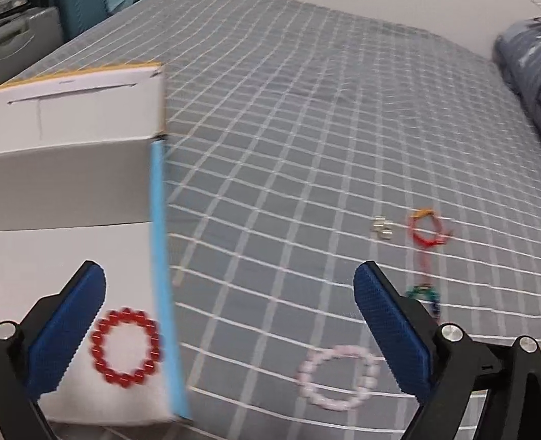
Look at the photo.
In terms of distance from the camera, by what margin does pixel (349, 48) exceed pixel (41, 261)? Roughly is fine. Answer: 532 mm
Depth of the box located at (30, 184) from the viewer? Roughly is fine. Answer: 255 mm
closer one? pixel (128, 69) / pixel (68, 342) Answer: pixel (68, 342)
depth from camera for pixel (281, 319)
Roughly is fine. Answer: 298 mm
